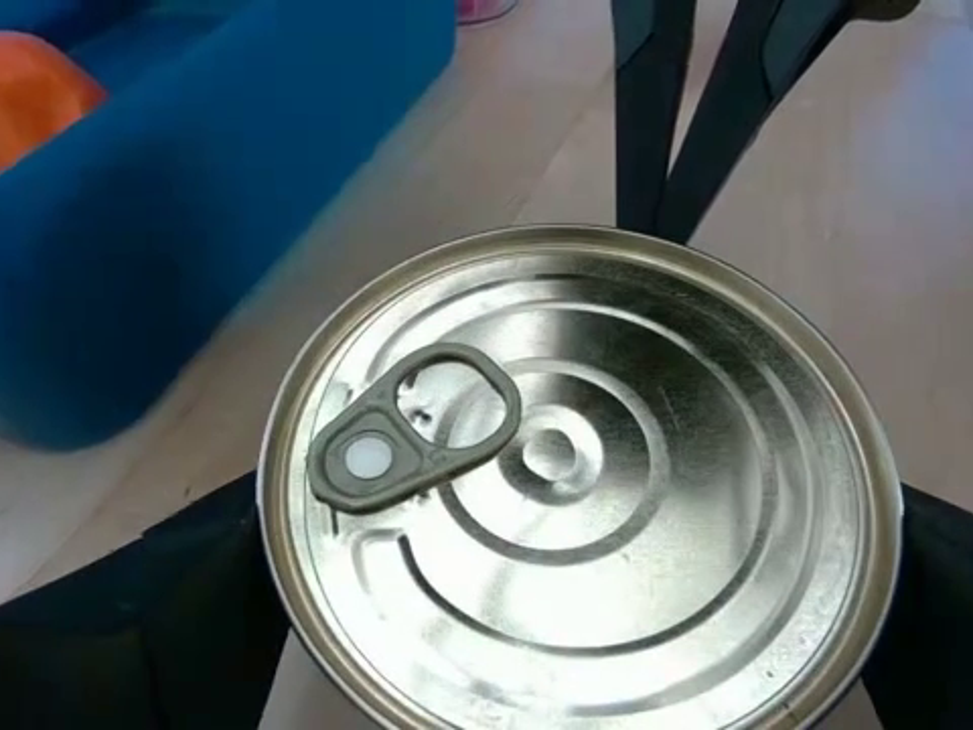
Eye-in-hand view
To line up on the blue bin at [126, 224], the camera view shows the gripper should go up.
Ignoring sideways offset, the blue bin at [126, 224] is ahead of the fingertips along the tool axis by 4.7 cm.
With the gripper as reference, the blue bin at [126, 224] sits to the left.
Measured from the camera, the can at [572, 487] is 8.3 cm away.
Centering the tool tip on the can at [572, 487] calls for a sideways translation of 0.2 cm right.
